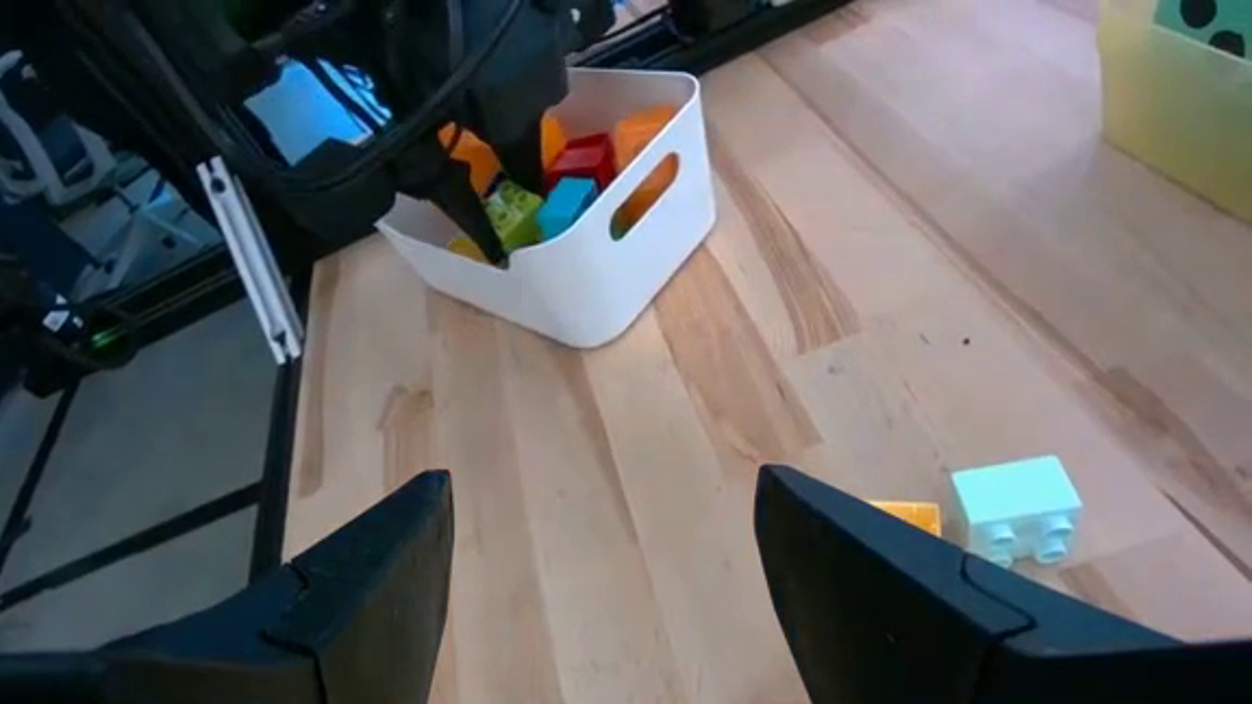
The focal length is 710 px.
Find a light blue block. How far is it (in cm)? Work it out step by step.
Location: (572, 194)
Edges: (540, 227), (590, 178)
Size in the image = sqrt((590 - 540)**2 + (227 - 178)**2) = 70 px
Real size ~ 3.6 cm
Depth = focal length * real size / size in the image = 710 * 3.6 / 70 = 36.5 cm
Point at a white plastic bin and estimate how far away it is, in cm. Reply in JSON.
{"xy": [579, 283], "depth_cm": 34.7}
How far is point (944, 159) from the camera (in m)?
0.37
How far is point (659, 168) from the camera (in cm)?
35.3
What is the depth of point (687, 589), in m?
0.28
